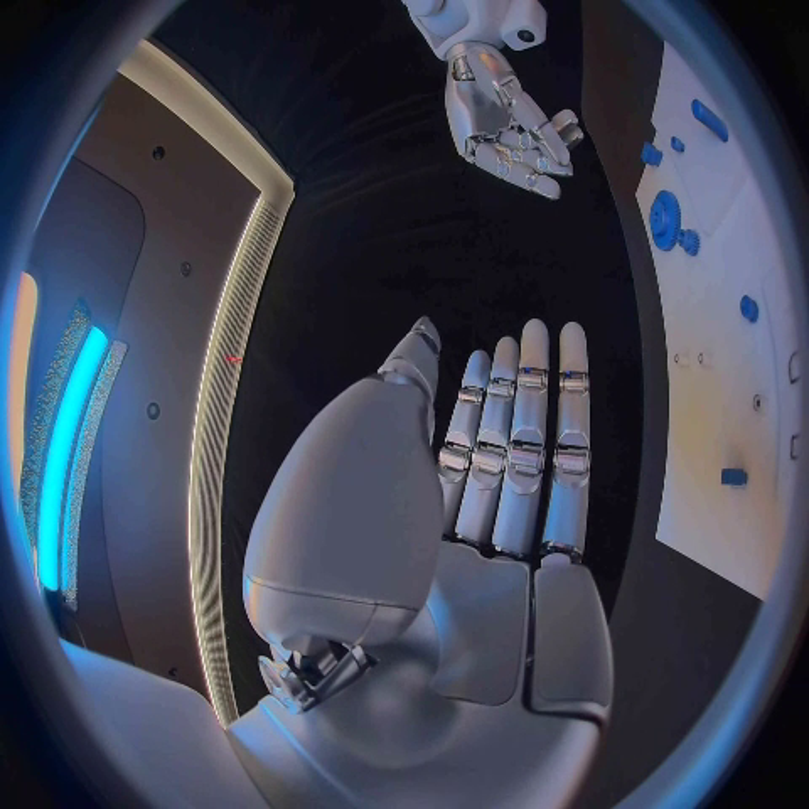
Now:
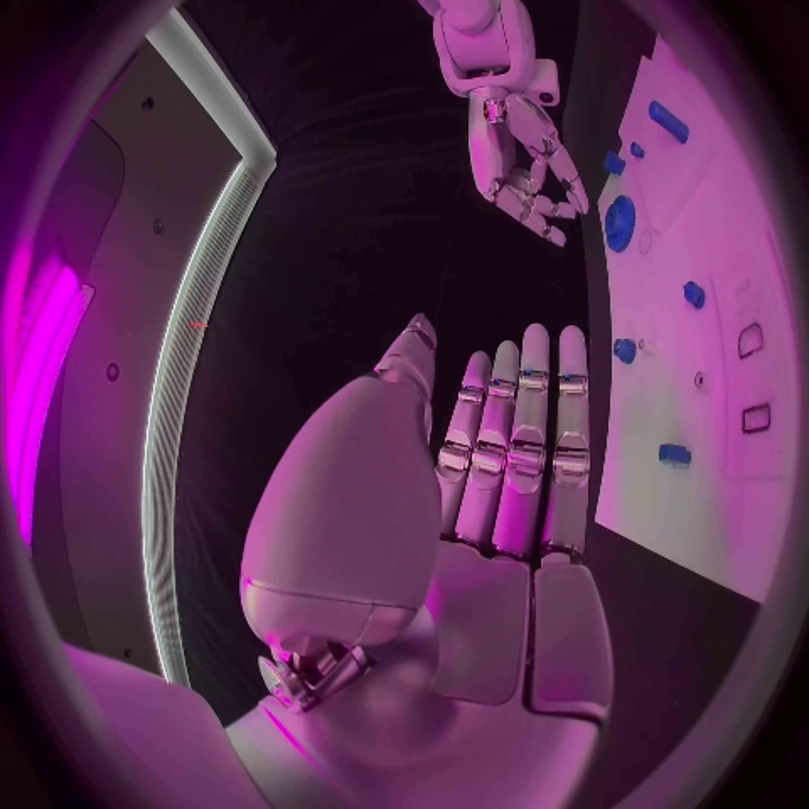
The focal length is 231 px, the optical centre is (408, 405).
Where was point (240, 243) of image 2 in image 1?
[268, 275]
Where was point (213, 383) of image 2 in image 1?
[253, 415]
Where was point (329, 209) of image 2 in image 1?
[353, 232]
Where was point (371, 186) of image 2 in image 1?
[393, 202]
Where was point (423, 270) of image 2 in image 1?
[457, 283]
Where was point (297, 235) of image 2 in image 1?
[324, 261]
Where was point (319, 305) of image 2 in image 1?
[354, 330]
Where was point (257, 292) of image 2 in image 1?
[289, 322]
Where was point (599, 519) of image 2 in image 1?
[659, 537]
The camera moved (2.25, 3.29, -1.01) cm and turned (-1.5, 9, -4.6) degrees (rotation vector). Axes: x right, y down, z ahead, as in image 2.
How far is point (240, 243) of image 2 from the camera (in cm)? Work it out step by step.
In image 1: (268, 275)
Lens distortion: too large to triangulate
Estimated depth ≈ 105.2 cm
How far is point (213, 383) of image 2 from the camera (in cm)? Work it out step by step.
In image 1: (253, 415)
Lens distortion: too large to triangulate
Estimated depth ≈ 90.0 cm
